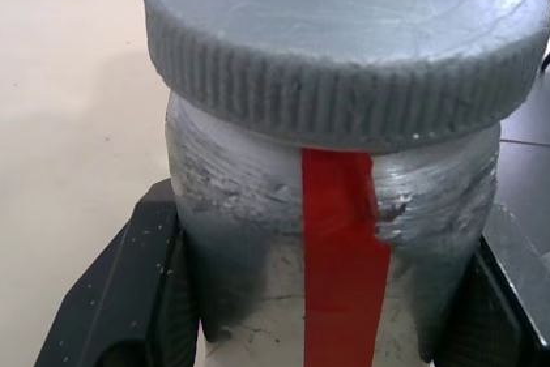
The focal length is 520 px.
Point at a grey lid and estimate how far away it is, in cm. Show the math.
Location: (310, 35)
Opposite edges: (147, 27), (544, 46)
Size in pixels = √((544 - 147)² + (46 - 27)²) = 397 px
Real size ≈ 4.5 cm
Depth = focal length · real size / size in pixels = 520 · 4.5 / 397 = 5.9 cm
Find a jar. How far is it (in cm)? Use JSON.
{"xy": [393, 103], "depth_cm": 5.2}
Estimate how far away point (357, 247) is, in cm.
5.9
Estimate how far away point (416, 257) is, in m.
0.061
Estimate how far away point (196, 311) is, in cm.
8.0
